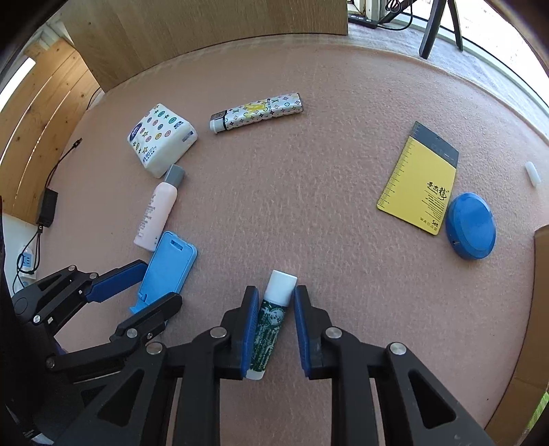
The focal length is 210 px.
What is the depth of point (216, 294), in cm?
13.7
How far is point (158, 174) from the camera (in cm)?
16.1
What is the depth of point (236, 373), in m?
0.066
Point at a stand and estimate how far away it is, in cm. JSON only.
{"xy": [168, 268], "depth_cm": 14.4}
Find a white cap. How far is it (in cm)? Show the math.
Position in the image: (280, 288)
Edges: (274, 303), (285, 273)
Span in the image = sqrt((285 - 274)^2 + (303 - 273)^2) = 32 px
True span: about 1.9 cm
Depth = focal length * true span / span in the image = 210 * 1.9 / 32 = 12.5 cm
